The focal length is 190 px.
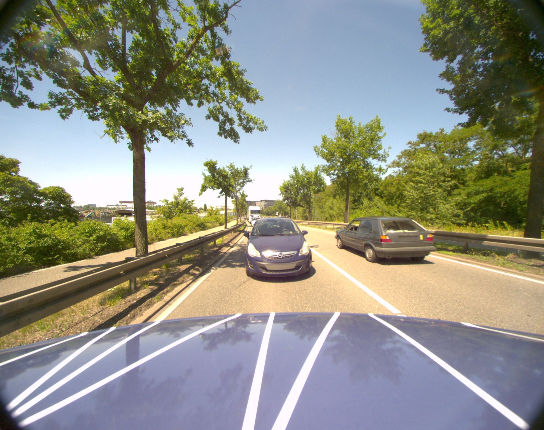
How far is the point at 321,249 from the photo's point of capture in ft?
29.4

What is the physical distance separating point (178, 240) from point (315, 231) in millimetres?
12288

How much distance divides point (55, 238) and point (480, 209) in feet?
99.8

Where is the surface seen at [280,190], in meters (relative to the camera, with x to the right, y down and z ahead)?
(1.68, -5.69, 41.31)

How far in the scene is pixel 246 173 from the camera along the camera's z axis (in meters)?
27.8

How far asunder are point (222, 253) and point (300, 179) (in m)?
21.1

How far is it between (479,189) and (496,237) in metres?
10.1

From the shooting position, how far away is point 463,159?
63.0 ft

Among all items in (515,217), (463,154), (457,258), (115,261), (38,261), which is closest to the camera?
(457,258)

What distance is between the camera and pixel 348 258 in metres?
7.02

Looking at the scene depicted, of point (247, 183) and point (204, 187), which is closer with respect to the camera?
point (204, 187)

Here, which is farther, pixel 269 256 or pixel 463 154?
pixel 463 154

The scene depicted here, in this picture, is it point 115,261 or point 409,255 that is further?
point 115,261

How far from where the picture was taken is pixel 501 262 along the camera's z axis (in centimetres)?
553

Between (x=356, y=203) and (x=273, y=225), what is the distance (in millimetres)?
39097

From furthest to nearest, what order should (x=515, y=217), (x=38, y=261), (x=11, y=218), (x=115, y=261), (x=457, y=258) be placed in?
(x=515, y=217) → (x=11, y=218) → (x=115, y=261) → (x=38, y=261) → (x=457, y=258)

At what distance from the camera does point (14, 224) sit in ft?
32.8

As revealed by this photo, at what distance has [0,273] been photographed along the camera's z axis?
4473 mm

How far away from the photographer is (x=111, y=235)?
7988 millimetres

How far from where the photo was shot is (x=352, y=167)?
14.6 m

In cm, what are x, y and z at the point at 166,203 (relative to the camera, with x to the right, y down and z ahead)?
(-1199, -153, 2140)

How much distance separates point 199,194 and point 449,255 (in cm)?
1439

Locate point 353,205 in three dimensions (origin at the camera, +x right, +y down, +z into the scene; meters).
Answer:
(17.41, -2.51, 41.28)
